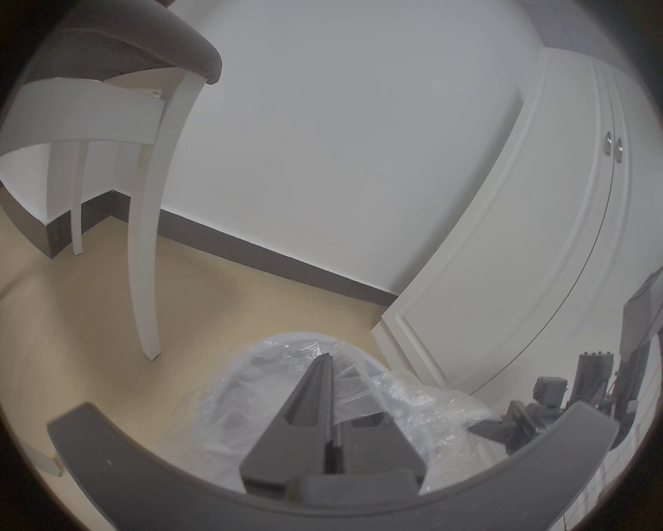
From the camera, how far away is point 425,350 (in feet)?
1.58

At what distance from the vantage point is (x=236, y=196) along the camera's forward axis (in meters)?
0.48

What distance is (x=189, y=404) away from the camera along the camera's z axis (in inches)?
7.99

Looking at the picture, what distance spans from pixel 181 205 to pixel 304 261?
1.543ft

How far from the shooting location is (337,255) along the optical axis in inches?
28.12

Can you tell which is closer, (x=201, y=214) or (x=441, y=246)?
(x=201, y=214)

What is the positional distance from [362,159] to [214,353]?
67.1cm

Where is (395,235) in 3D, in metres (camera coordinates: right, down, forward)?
(0.283, -0.132, 0.742)

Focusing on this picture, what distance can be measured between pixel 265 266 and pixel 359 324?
1.449 ft

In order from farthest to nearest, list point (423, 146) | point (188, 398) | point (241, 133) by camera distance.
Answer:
point (423, 146)
point (241, 133)
point (188, 398)

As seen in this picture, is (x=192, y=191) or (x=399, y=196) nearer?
(x=192, y=191)

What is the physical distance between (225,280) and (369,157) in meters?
0.61

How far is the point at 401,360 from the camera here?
544mm

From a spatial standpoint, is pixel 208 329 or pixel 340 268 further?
pixel 340 268

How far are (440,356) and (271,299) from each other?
549 mm

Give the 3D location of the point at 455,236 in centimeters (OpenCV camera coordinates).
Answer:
(41.4, -9.9, 51.3)

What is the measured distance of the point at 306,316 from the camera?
0.58 m

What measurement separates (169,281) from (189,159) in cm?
34.4

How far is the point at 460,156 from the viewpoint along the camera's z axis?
0.60 metres

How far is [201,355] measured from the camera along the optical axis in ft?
0.95

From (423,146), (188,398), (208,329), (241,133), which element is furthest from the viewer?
(423,146)

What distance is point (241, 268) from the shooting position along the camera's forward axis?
588 mm

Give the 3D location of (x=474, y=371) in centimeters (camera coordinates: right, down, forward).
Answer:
(37.3, 27.2, 34.1)
